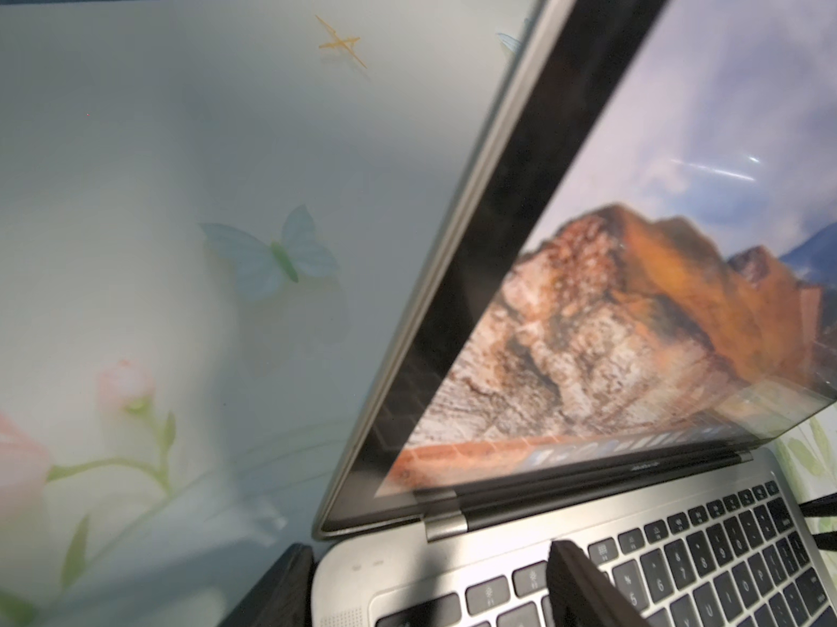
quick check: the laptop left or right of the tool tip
right
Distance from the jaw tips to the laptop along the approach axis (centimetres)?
roughly 0.6 centimetres
